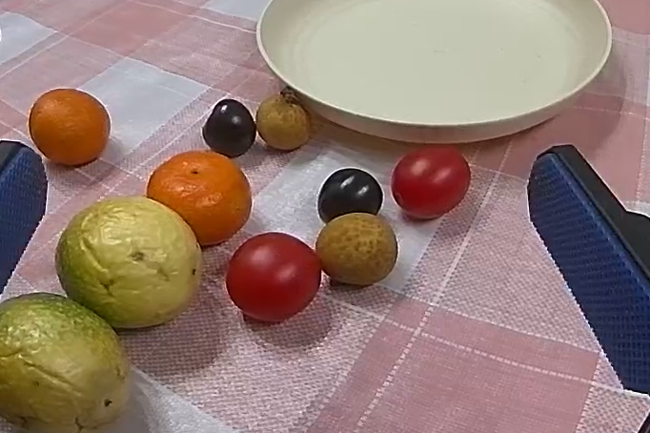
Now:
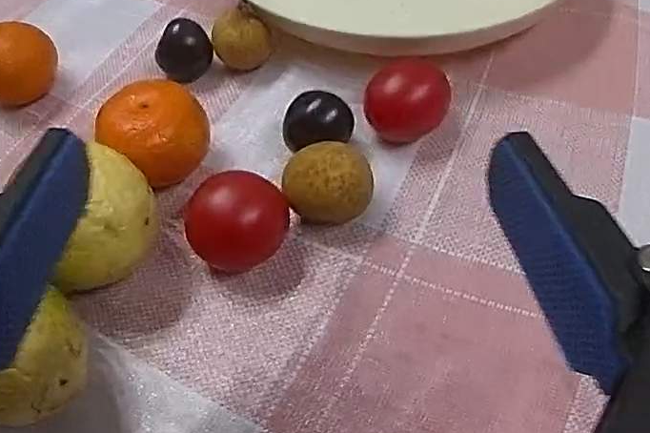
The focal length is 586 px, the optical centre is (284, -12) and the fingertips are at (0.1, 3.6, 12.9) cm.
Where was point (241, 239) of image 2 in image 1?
[276, 293]
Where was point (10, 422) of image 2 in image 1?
out of view
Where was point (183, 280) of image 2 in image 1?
[220, 329]
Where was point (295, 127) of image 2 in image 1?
[329, 200]
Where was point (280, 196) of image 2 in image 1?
[314, 257]
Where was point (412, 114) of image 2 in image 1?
[435, 194]
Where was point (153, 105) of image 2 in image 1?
[204, 172]
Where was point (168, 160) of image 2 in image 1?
[213, 222]
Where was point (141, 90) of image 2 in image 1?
[192, 158]
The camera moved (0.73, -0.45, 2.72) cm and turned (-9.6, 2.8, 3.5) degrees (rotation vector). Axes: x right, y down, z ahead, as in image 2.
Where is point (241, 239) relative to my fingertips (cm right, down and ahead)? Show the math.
Same point in image 1: (276, 293)
Lens distortion: too large to triangulate
Estimated depth: about 15.9 cm
Right of the camera: about -1.3 cm
Down from the camera: about 7.3 cm
From the fingertips = (right, down, depth) - fingertips = (-1.3, 7.3, 15.9) - (0.1, 3.6, 12.9) = (-1.4, 3.7, 3.0) cm
Between the fingers? no
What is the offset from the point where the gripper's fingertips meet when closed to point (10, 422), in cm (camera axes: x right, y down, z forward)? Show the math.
Same point in image 1: out of view, so can't triangulate
Estimated depth: about 11.3 cm
Right of the camera: about -7.5 cm
Down from the camera: about 11.8 cm
From the fingertips = (right, down, depth) - fingertips = (-7.5, 11.8, 11.3) - (0.1, 3.6, 12.9) = (-7.6, 8.2, -1.6) cm
Between the fingers? no
